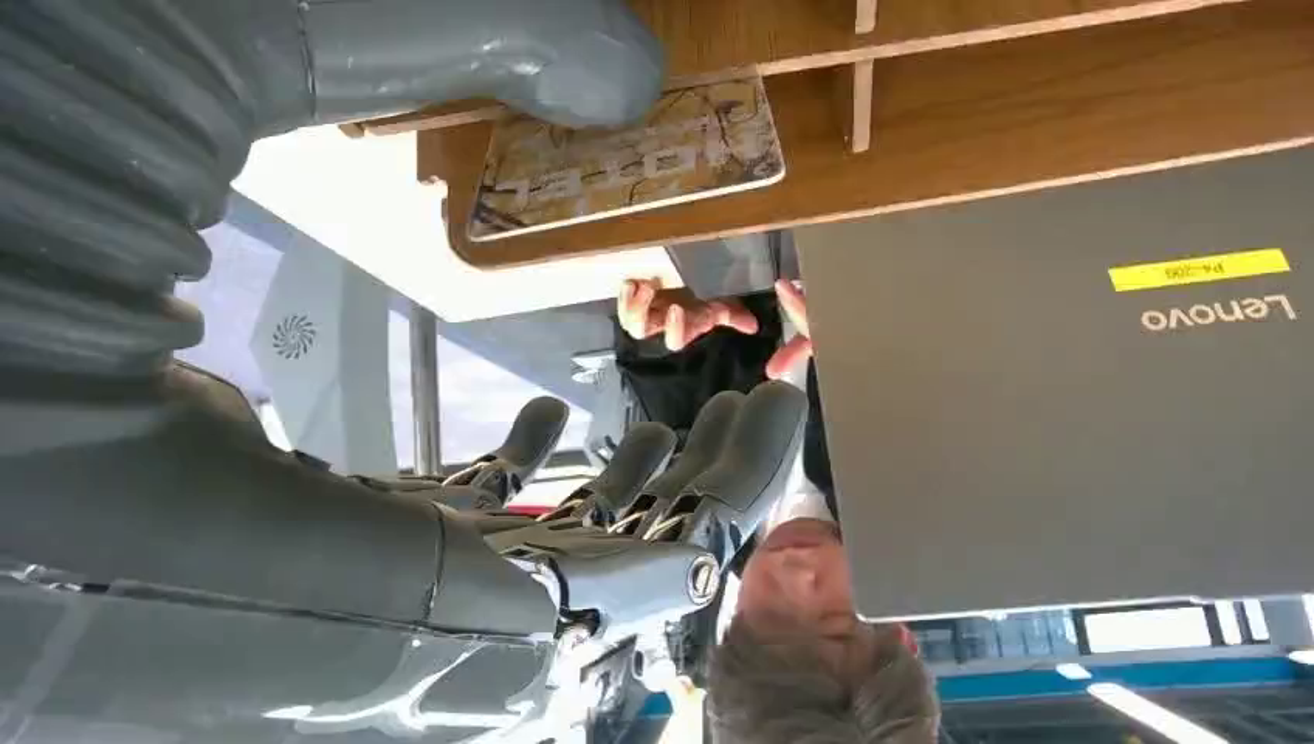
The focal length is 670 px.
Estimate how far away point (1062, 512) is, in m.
0.283
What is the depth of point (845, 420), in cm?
31.4
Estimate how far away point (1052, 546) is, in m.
0.279
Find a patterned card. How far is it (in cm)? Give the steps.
Pixel: (636, 152)
Opposite edges: (480, 183), (775, 127)
Size in the image = sqrt((775 - 480)**2 + (183 - 127)**2) = 300 px
True size ~ 5.4 cm
Depth = focal length * true size / size in the image = 670 * 5.4 / 300 = 12.1 cm
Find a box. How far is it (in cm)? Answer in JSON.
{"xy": [1009, 109], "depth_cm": 14.4}
